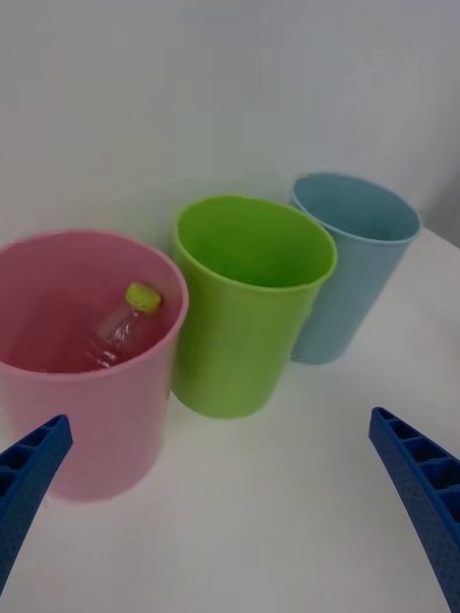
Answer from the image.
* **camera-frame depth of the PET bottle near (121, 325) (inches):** 16.0
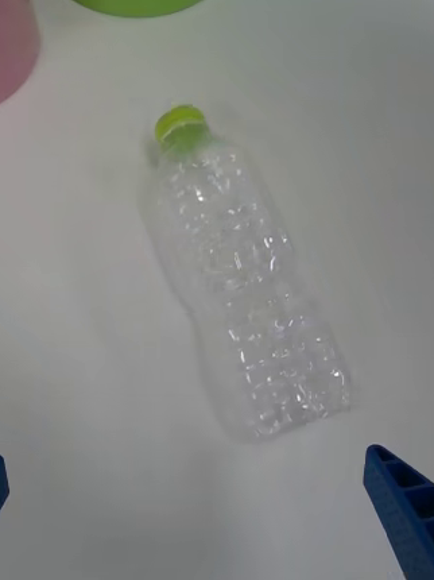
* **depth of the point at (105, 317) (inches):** 11.6
